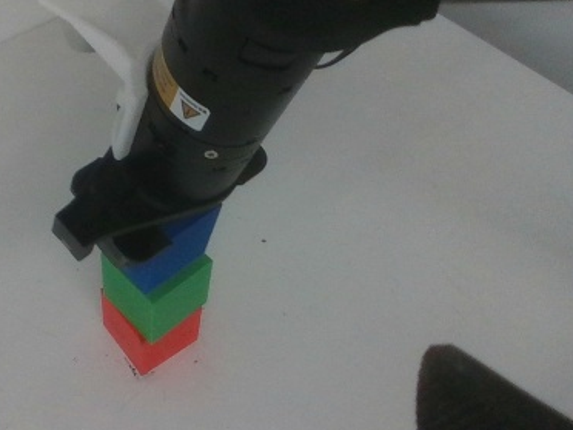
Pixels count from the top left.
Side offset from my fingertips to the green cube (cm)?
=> 1.9 to the left
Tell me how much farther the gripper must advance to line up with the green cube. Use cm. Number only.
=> 27.2
